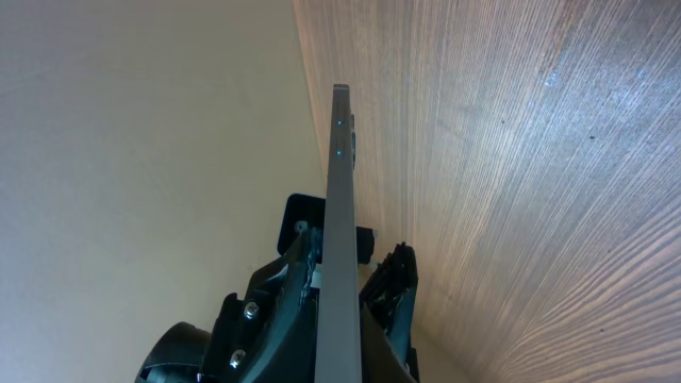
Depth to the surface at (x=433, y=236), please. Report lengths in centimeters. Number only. 58.6
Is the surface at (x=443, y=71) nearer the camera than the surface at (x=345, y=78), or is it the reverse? surface at (x=443, y=71)
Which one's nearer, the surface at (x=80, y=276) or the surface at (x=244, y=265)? surface at (x=80, y=276)
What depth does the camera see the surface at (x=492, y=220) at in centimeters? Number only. 44.9
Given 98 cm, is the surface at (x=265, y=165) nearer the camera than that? Yes.
